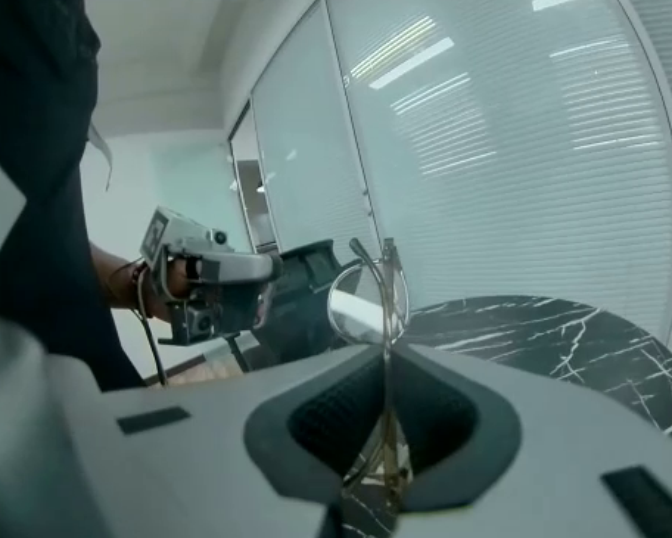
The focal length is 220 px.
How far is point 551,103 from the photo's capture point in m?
0.302

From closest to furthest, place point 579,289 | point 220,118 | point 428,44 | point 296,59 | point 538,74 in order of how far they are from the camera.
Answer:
point 538,74
point 579,289
point 428,44
point 296,59
point 220,118

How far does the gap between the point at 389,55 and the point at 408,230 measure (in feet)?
2.315

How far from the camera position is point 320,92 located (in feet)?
3.050

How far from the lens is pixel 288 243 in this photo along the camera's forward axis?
1.664 m

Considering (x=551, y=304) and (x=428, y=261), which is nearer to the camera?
(x=551, y=304)

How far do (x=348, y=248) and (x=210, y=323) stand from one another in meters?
0.912

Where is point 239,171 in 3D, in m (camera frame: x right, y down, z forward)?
(-1.128, -1.054, 2.335)

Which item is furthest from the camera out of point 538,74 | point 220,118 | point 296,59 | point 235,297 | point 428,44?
point 220,118

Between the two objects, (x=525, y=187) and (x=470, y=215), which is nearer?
(x=525, y=187)

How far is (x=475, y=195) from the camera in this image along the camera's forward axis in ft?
1.890

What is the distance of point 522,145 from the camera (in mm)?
413

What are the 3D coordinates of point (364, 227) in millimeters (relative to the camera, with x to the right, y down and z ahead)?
(127, -186, 984)

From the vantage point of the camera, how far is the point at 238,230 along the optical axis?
2418mm

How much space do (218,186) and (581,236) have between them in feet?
9.502

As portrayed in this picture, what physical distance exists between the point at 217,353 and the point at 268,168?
65.85 inches

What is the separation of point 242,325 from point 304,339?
2.222ft

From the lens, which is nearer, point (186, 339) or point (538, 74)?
point (186, 339)

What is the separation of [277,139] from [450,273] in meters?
1.385

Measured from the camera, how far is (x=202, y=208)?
2.241 metres

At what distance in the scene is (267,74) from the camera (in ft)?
4.214

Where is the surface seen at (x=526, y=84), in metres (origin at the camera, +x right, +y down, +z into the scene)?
(0.497, -0.490, 0.328)

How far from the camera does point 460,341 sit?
0.498m
